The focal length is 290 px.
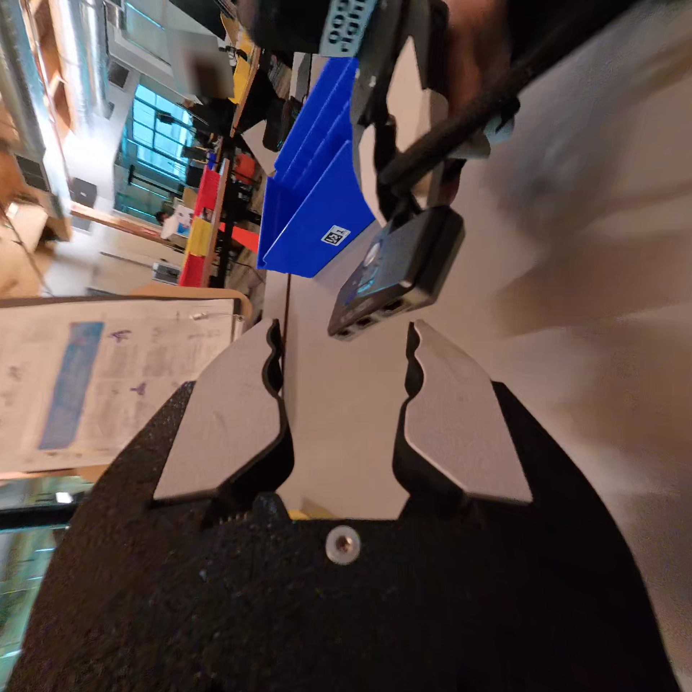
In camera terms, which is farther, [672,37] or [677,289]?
[672,37]

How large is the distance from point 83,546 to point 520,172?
32.6 centimetres

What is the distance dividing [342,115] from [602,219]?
419mm

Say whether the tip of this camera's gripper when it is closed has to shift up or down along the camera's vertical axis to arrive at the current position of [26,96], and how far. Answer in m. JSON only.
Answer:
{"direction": "up", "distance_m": 2.759}

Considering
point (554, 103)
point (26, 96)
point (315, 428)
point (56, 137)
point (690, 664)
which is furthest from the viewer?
point (56, 137)

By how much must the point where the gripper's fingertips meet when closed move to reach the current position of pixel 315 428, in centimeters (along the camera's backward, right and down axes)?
(-29.9, -4.5, 13.7)

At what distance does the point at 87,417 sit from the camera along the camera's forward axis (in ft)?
1.485

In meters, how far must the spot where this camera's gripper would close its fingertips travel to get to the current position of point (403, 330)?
0.191

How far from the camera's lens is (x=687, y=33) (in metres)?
0.172

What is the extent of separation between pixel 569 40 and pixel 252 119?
12.323 ft

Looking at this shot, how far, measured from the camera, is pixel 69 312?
517mm

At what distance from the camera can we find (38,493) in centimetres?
373.7

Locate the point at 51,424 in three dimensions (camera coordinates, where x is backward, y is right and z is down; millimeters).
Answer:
(-444, -450, 120)

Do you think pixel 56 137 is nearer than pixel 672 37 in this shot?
No

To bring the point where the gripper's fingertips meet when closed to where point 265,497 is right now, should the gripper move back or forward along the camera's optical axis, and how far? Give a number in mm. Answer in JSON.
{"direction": "back", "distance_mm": 84}

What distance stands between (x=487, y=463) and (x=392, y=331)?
0.905 ft

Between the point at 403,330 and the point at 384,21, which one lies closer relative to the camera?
the point at 384,21

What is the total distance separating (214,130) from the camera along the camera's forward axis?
10.371 feet

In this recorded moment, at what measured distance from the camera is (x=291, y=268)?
1.691ft

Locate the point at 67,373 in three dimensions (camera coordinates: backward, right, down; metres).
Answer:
(-0.475, -0.455, 0.046)

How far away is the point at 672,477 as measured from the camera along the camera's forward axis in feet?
0.472

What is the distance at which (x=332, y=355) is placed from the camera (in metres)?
0.439

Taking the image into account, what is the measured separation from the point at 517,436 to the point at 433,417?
20 millimetres

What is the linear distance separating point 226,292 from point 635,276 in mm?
569

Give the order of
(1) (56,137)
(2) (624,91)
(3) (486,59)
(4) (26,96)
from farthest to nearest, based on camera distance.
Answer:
(1) (56,137), (4) (26,96), (2) (624,91), (3) (486,59)

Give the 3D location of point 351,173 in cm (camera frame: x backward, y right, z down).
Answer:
(-33.0, 0.7, -19.6)

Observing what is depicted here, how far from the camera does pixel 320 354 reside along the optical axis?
47.1cm
